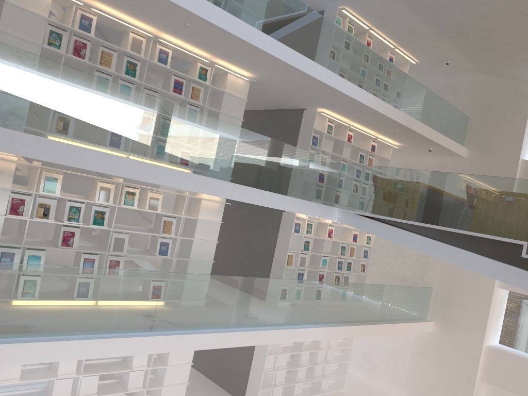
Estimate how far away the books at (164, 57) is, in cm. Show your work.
Edges: (164, 49), (162, 64)
Real size ≈ 20.9 cm
Size in the image = √((164 − 162)² + (64 − 49)²) = 15 px
Focal length ≈ 460 px
Distance from the camera = focal length × real size ÷ size in the image = 460 × 20.9 ÷ 15 = 640.9 cm
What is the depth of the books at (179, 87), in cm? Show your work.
Edges: (179, 78), (176, 94)
Real size ≈ 22.9 cm
Size in the image = √((179 − 176)² + (94 − 78)²) = 16 px
Distance from the camera = focal length × real size ÷ size in the image = 460 × 22.9 ÷ 16 = 658.4 cm
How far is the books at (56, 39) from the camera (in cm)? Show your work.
Edges: (56, 32), (53, 47)
Real size ≈ 19.1 cm
Size in the image = √((56 − 53)² + (47 − 32)²) = 15 px
Distance from the camera = focal length × real size ÷ size in the image = 460 × 19.1 ÷ 15 = 585.7 cm
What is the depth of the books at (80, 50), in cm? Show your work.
Edges: (81, 41), (78, 57)
Real size ≈ 20.9 cm
Size in the image = √((81 − 78)² + (57 − 41)²) = 16 px
Distance from the camera = focal length × real size ÷ size in the image = 460 × 20.9 ÷ 16 = 600.9 cm
